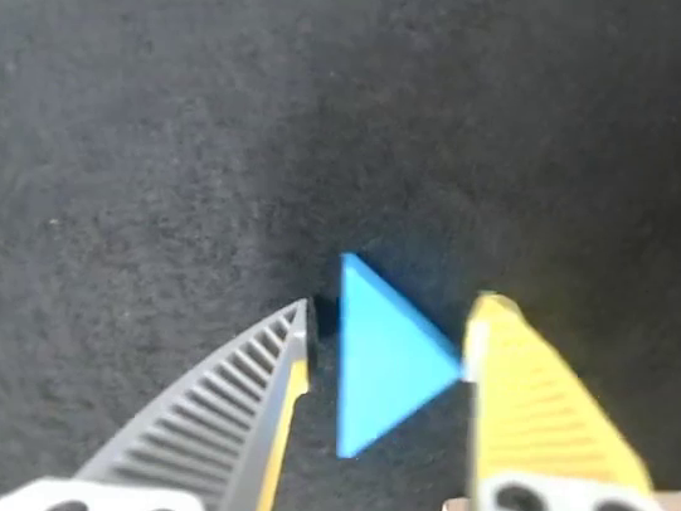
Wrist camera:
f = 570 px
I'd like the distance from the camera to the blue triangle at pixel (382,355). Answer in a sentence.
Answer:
It's about 109 mm away.
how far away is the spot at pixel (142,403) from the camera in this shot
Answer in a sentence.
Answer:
It's about 115 mm away.
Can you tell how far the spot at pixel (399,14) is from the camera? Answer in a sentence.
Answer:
I'd say 78 mm.
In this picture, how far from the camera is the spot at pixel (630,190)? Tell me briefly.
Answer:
Close to 91 mm.
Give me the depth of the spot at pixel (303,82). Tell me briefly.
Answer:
About 83 mm.
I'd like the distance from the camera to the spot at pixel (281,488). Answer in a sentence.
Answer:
It's 127 mm away.
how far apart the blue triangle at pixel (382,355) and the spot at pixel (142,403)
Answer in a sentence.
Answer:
It's about 49 mm.
